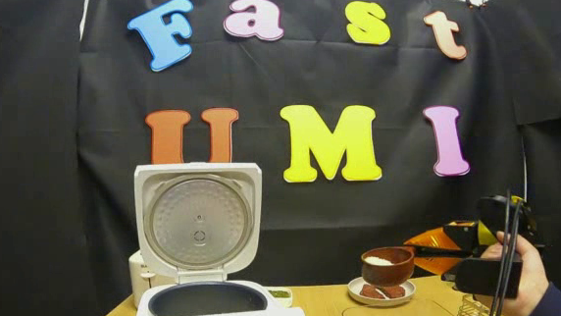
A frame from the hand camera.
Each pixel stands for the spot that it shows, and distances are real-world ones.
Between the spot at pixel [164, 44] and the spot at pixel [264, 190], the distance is 0.68 m.
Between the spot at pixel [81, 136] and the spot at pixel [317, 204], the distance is 0.83 m.
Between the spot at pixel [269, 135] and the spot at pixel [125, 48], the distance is 0.63 m.
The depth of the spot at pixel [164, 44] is 0.99 m.
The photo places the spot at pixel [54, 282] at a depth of 0.68 m.
